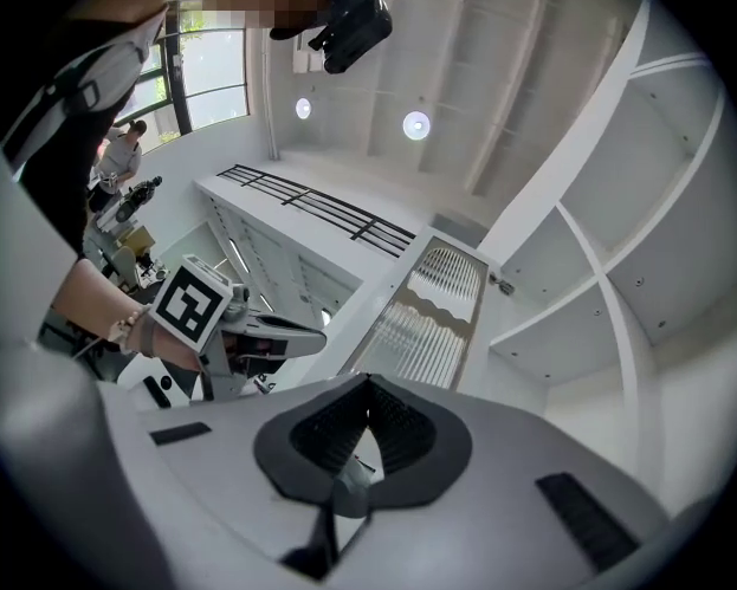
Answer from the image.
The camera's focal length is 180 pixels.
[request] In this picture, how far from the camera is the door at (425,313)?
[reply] 0.39 metres
